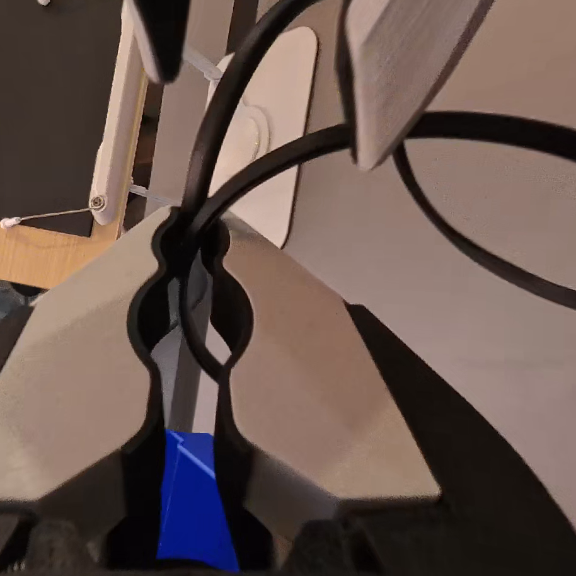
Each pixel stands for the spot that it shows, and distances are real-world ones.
What distance separates point 253,450 from point 80,287?

1.9 inches

Give me the depth of point 80,287.

3.7 inches

Camera-wise, point 144,449 or point 263,285, which is closer?

Point 144,449

For my depth test, please say which of point 28,50 and point 253,450 is the farther object.

Point 28,50

How far away does point 470,166 sit from the point where this was shot?

14.5 inches

Please tell me the depth of point 244,189 as seen from the camera.

4.4 inches

